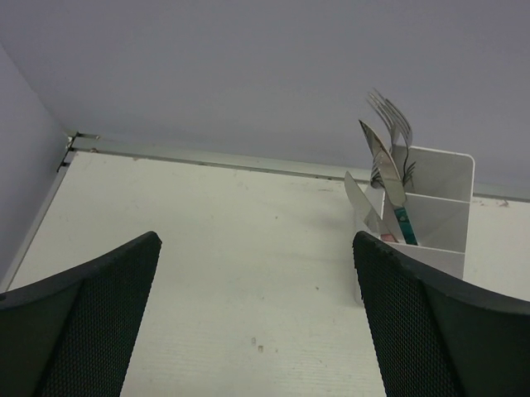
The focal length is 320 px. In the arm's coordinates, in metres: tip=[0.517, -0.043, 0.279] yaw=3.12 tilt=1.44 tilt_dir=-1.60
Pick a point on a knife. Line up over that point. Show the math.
Knife: pixel (383, 160)
Where the gripper would land: (248, 352)
Gap right in the picture ~ 0.128 m
Gap up in the picture ~ 0.149 m
Picture right, in the arm's axes = (cos(yaw), sin(yaw)) = (cos(3.12), sin(3.12)) = (-1.000, 0.022)
Picture up, in the arm's axes = (-sin(yaw), cos(yaw)) = (-0.022, -1.000)
Move = gap right * picture right + gap up * picture up = 0.128 * (-1.000, 0.022) + 0.149 * (-0.022, -1.000) = (-0.131, -0.146) m
Target = tip + move = (0.517, -0.043) + (-0.131, -0.146) = (0.386, -0.189) m
Length of the move = sqrt((-0.131)**2 + (-0.146)**2) = 0.196 m
Lined up already (within 0.02 m)? 0.196 >= 0.02, so no
